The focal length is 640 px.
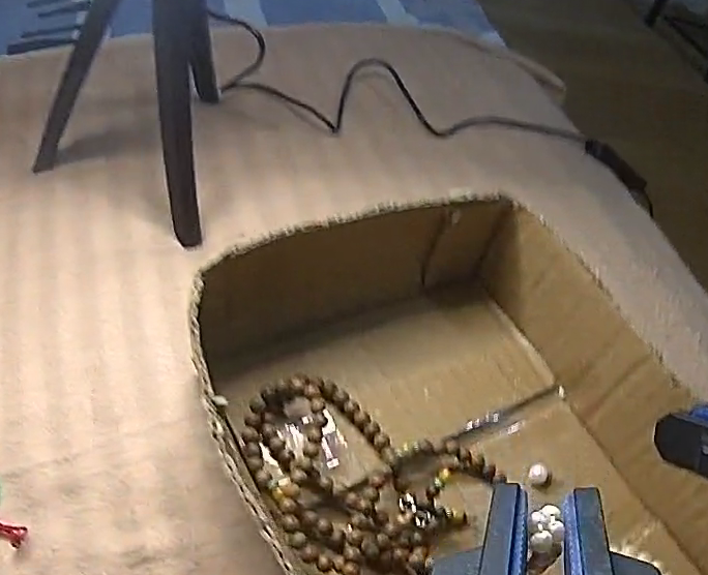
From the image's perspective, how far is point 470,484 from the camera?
0.859ft

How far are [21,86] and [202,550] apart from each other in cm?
34.6

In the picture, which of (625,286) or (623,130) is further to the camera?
(623,130)

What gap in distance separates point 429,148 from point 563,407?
0.689ft

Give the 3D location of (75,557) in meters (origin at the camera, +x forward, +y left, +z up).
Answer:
(0.219, 0.117, -0.099)

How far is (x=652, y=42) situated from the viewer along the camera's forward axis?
157.9 centimetres

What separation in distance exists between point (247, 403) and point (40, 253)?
14.9cm

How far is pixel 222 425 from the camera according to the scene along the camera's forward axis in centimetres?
20.0

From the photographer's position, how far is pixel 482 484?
26.2 centimetres

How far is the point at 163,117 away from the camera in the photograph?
310 millimetres

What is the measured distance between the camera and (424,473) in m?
0.260

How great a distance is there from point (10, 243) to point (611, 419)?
1.067ft

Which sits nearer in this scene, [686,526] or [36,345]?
[686,526]

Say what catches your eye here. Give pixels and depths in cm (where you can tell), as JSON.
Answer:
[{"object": "open cardboard box", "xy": [591, 302], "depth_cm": 27.7}, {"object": "tripod", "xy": [165, 33], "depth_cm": 28.9}, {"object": "long brown bead necklace", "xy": [322, 487]}]

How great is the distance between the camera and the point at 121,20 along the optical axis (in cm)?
50.1

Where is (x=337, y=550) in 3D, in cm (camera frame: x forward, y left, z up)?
(22.9, 1.0, -9.8)

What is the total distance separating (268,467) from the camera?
0.246m
